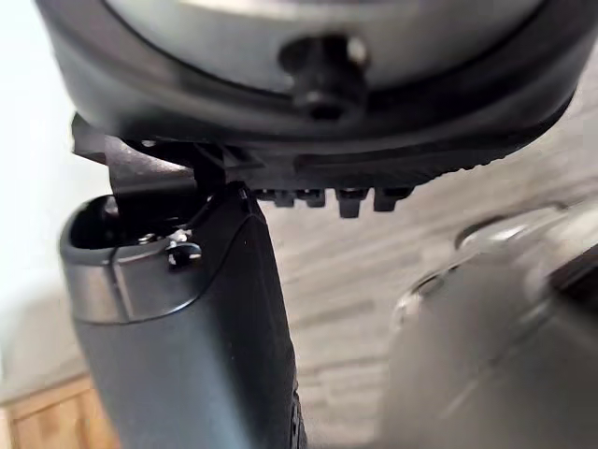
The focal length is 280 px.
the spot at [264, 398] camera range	70 mm
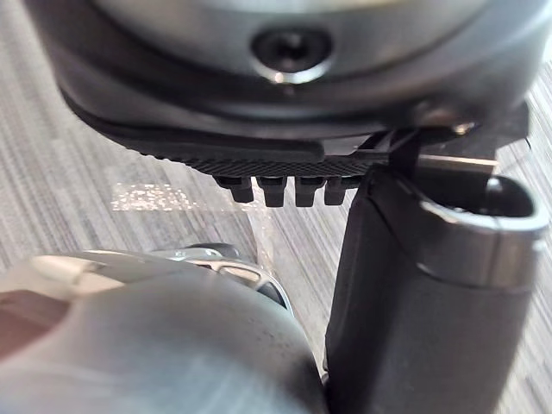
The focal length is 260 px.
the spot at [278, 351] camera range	82 mm
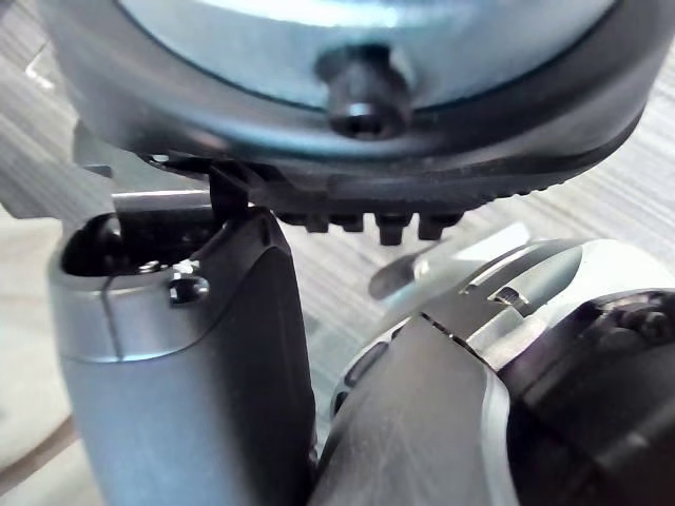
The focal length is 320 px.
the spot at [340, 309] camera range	586 mm
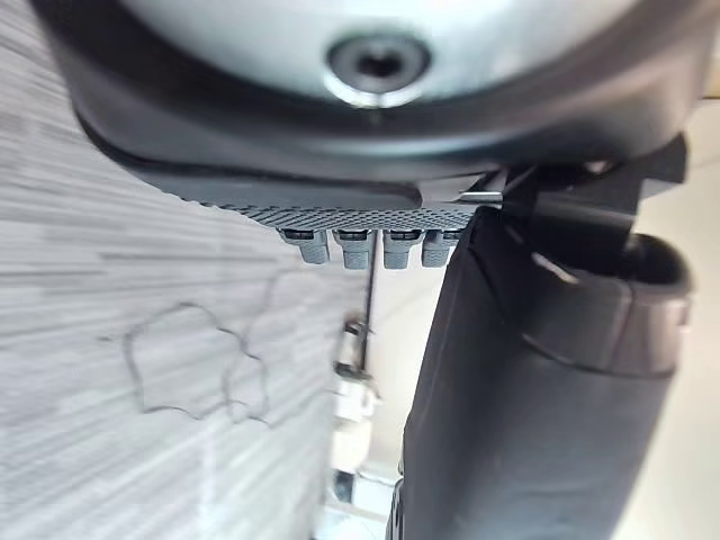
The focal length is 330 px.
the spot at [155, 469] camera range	846 mm
